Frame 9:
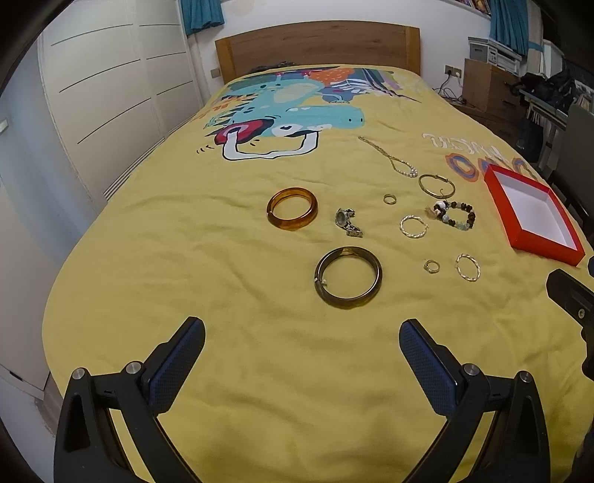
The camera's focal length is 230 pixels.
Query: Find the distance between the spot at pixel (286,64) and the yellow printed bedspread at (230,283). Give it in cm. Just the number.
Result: 174.8
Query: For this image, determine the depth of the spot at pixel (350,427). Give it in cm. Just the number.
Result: 15.4
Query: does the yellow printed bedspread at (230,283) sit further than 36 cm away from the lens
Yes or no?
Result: no
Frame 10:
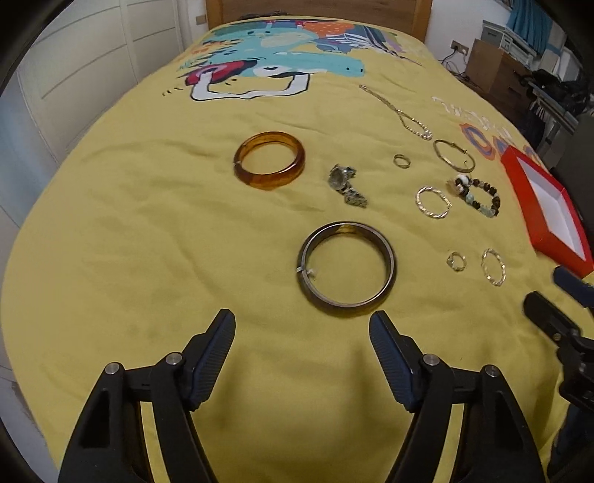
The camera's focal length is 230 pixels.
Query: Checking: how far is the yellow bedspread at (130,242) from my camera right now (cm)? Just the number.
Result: 18.1
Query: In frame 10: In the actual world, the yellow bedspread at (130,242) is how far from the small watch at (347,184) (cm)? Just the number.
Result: 22.3
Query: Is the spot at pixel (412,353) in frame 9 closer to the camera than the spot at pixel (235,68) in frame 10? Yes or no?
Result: yes
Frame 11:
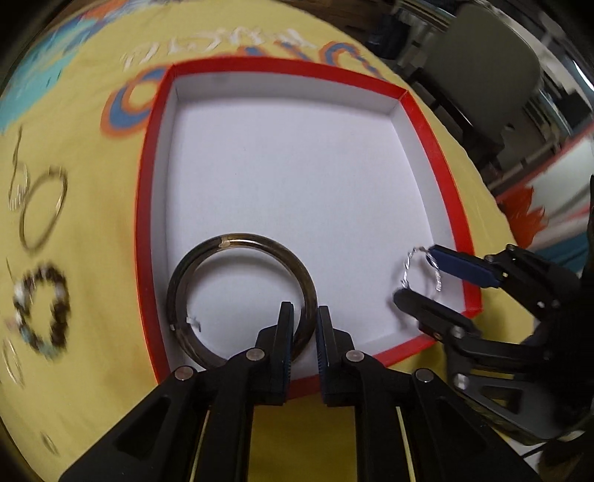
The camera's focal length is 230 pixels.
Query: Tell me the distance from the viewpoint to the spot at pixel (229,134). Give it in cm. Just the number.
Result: 14.9
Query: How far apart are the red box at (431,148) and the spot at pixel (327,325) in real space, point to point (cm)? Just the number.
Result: 17.4
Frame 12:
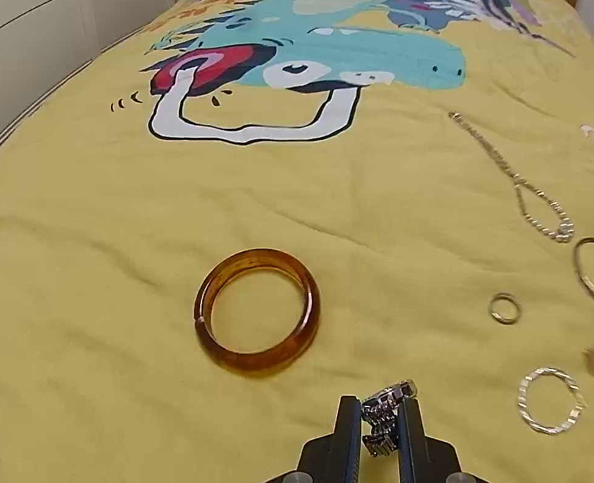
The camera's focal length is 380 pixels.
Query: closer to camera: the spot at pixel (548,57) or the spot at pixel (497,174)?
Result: spot at pixel (497,174)
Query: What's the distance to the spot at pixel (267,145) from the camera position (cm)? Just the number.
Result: 33.4
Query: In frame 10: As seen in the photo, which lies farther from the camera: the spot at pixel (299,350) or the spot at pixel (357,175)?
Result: spot at pixel (357,175)
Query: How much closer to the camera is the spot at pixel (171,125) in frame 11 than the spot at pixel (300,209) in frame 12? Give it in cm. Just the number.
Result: 13.8
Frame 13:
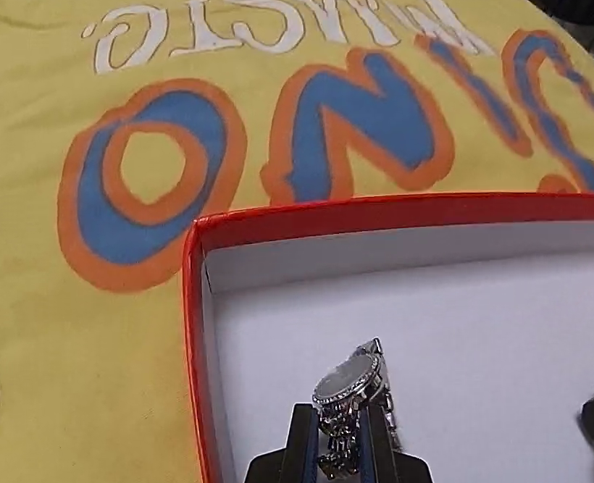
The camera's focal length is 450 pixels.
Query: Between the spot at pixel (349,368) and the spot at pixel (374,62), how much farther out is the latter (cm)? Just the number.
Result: 11.1
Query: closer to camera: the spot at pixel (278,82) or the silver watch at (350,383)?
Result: silver watch at (350,383)
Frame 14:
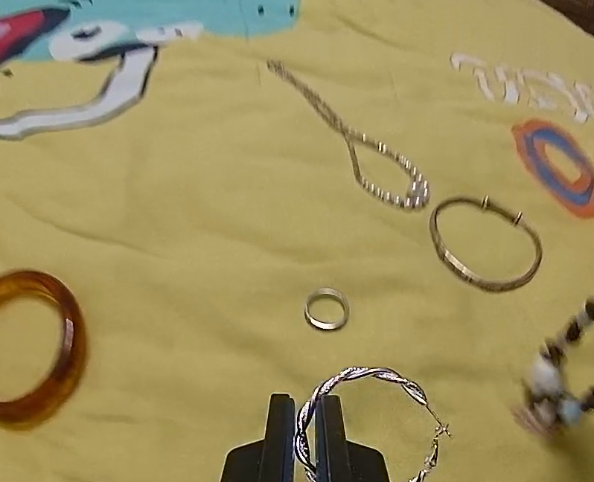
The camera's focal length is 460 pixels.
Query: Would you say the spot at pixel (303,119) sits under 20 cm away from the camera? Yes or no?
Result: no
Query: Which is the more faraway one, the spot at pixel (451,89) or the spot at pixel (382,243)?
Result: spot at pixel (451,89)
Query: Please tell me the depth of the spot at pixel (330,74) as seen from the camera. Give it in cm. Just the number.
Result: 36.3
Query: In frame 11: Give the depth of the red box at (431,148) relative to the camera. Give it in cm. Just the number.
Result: 16.4
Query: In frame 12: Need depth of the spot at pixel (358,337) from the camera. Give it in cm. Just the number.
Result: 19.9
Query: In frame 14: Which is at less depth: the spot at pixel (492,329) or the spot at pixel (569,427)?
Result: spot at pixel (569,427)
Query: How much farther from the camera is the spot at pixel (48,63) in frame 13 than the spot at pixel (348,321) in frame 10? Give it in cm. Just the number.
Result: 8.2
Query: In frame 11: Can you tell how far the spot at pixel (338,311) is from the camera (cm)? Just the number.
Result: 13.4
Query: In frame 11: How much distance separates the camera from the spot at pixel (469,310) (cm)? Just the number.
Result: 14.5
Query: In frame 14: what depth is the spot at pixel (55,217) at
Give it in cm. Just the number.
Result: 23.5
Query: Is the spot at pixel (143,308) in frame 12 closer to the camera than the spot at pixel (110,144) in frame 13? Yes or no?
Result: no
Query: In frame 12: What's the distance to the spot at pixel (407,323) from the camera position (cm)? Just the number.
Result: 20.1
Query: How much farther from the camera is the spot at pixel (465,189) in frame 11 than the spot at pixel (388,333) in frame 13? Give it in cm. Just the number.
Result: 7.6
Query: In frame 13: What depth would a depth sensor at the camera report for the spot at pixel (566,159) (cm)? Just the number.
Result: 21.4
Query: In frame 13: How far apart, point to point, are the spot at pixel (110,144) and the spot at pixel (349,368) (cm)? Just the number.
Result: 14.3
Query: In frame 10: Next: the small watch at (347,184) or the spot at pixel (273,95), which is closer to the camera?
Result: small watch at (347,184)
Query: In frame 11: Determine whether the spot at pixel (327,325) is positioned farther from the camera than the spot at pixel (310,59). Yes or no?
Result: no
